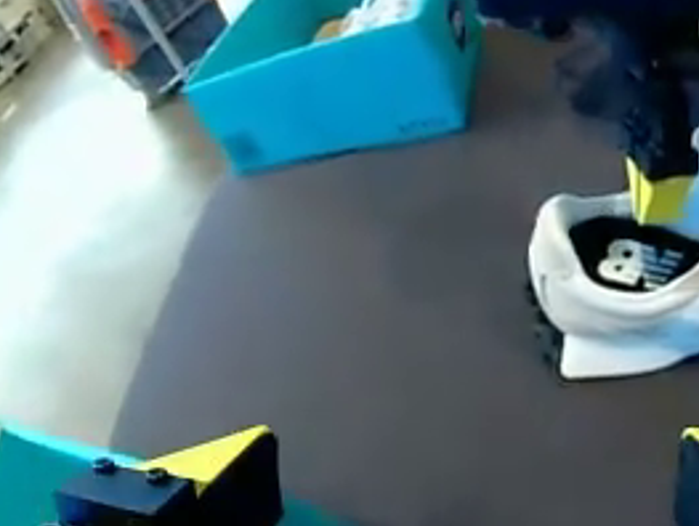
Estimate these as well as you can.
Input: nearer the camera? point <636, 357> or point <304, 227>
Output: Point <636, 357>.
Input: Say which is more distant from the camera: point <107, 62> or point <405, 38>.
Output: Point <107, 62>.
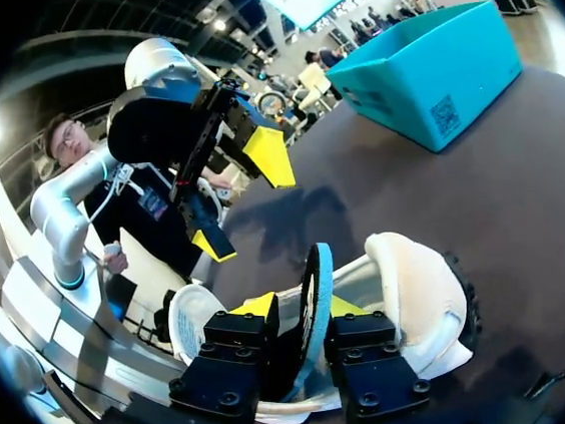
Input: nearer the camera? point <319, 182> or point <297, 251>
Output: Point <297, 251>.
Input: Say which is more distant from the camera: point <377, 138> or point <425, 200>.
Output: Point <377, 138>.
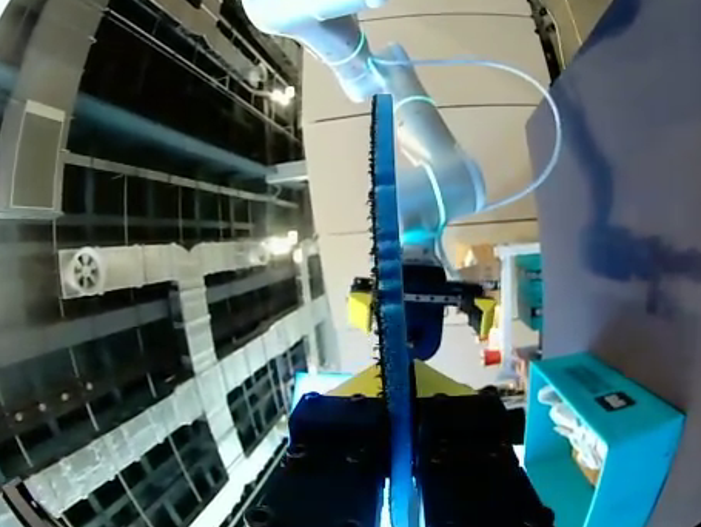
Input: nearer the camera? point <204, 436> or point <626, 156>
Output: Point <626, 156>.
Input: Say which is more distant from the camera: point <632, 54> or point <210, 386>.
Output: Point <210, 386>.
